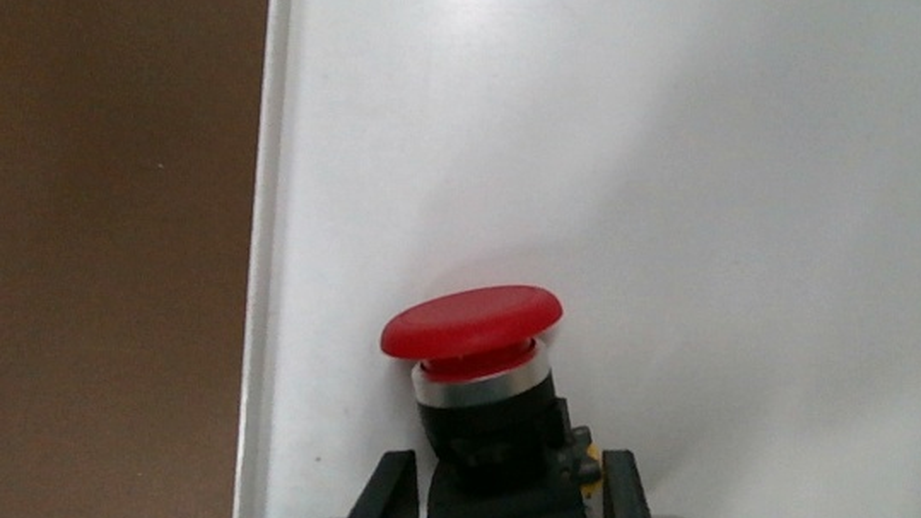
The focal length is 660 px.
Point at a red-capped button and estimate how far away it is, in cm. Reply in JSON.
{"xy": [472, 334], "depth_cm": 13.8}
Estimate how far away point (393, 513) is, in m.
0.138
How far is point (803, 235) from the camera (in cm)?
16.4
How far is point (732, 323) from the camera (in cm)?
16.5
